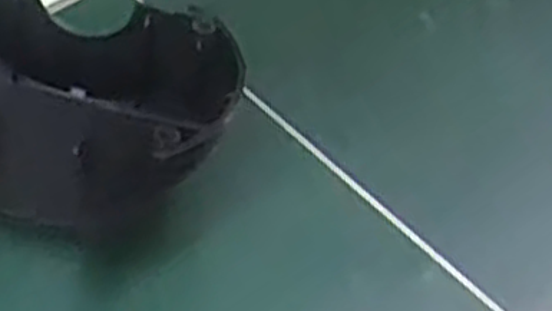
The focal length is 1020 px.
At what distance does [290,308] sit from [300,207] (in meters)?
0.047

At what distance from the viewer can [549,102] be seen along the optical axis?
459 millimetres

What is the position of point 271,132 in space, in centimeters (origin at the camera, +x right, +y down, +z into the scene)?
(-0.2, -1.0, 43.2)

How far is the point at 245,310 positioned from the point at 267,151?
7.4cm

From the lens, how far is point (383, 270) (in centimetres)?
39.9

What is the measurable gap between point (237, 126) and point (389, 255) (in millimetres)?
83

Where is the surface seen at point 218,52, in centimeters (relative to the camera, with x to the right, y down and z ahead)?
(-2.1, -3.8, 37.7)

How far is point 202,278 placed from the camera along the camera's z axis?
1.259 ft

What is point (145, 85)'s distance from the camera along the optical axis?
394mm

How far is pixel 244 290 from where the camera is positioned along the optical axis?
38.4cm

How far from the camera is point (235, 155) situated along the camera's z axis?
0.419 metres

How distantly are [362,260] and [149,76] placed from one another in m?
0.109

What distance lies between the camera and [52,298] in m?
0.365

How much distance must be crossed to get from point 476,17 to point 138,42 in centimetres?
18.3

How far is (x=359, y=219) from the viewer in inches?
16.18

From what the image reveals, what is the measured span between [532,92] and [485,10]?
60 mm

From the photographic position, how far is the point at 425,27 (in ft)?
1.618

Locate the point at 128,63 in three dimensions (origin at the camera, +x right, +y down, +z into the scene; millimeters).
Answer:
(-58, -36, 394)
